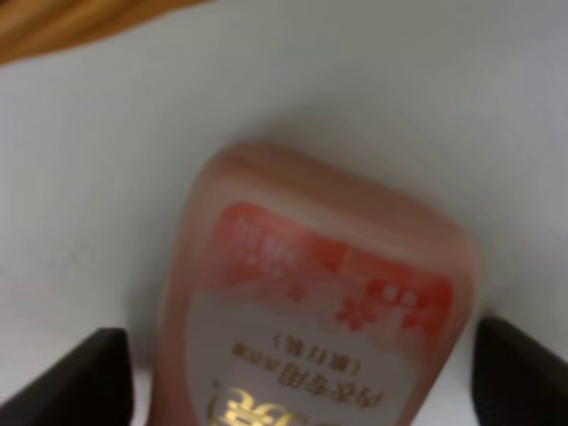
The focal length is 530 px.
the spot at (140, 56) depth estimate = 12.2 centimetres
camera range to the spot at (162, 67) = 12.2 centimetres
depth to the spot at (231, 43) = 12.0 centimetres
